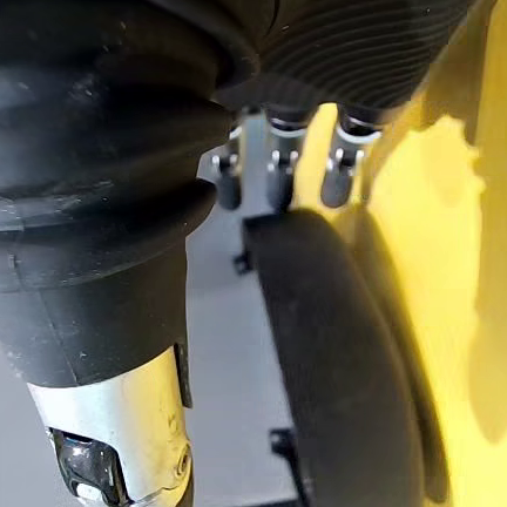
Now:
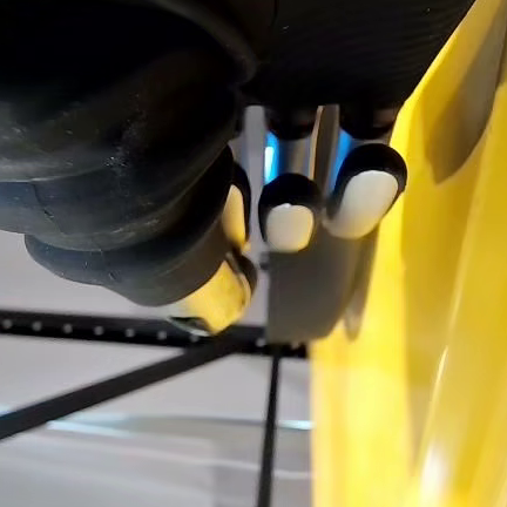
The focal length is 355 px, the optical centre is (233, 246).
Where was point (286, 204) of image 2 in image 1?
moved
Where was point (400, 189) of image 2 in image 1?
moved
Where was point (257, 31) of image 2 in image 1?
on the gripper
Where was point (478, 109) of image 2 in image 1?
moved
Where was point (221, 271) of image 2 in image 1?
on the gripper
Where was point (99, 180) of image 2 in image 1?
on the gripper
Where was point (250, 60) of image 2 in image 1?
on the gripper
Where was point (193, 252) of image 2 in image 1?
on the gripper
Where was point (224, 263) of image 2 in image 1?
on the gripper
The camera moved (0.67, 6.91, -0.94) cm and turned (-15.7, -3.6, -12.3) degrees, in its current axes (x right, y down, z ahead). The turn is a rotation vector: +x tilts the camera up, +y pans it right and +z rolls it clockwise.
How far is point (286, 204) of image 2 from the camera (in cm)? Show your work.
Same point in image 1: it moved, so can't triangulate
Depth ≈ 10.7 cm
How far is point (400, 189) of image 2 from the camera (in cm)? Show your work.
Same point in image 1: it moved, so can't triangulate
Depth ≈ 10.5 cm
